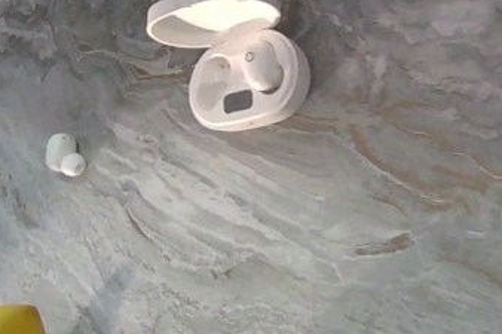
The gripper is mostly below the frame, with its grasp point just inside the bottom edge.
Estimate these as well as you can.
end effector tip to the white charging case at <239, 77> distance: 17.0 cm
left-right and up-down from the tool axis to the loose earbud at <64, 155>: 14.4 cm left, then 8.6 cm down
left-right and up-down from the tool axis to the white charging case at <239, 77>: 3.8 cm left, then 2.2 cm down
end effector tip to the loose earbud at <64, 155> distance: 26.7 cm
